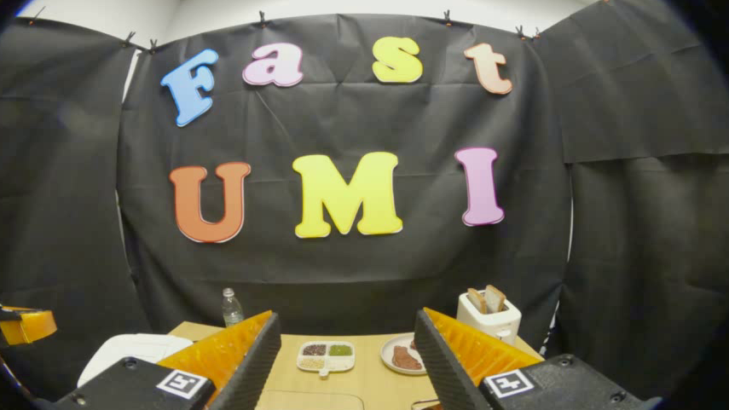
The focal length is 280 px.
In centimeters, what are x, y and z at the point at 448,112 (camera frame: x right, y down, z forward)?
(32.8, -40.3, 95.6)

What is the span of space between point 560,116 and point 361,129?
2.995 ft

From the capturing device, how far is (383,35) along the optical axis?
954 mm

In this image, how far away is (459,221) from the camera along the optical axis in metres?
0.920

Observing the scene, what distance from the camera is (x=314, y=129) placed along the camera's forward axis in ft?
2.959

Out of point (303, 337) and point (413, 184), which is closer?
point (303, 337)

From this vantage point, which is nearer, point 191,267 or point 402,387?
point 402,387

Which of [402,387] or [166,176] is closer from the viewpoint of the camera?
[402,387]

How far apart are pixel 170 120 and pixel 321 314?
985 mm

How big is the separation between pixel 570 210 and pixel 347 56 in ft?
3.879

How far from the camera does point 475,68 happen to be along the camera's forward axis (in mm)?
976

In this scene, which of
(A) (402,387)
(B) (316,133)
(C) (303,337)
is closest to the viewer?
(A) (402,387)

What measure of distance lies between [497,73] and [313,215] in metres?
1.050

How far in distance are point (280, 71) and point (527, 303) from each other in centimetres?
145.3

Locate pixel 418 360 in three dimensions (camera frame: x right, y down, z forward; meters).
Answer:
(0.154, 0.478, 0.617)

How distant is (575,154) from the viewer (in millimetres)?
882

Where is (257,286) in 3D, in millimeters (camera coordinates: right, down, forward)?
(-362, 319, 844)

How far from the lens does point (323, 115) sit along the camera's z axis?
2.981 ft

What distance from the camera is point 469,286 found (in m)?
0.919

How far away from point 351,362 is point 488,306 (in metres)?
0.418

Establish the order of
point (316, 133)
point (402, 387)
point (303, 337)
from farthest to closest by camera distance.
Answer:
point (316, 133) > point (303, 337) > point (402, 387)

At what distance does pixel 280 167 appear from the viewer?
87.5 centimetres

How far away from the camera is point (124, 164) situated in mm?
671
